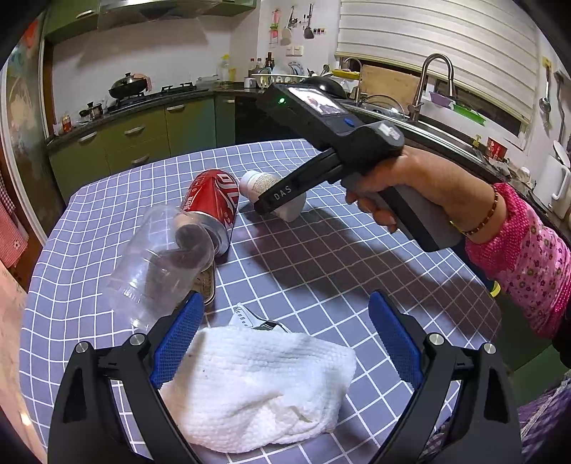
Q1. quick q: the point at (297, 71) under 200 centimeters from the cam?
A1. yep

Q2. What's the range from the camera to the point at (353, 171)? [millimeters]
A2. Its depth is about 158 millimeters.

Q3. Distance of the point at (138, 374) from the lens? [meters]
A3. Its depth is about 0.050 meters.

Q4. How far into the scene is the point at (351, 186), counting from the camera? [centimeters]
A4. Roughly 18.7 centimeters from the viewpoint.

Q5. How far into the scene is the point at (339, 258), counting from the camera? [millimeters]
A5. Approximately 255 millimeters.

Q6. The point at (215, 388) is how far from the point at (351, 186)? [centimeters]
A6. Around 18.7 centimeters.

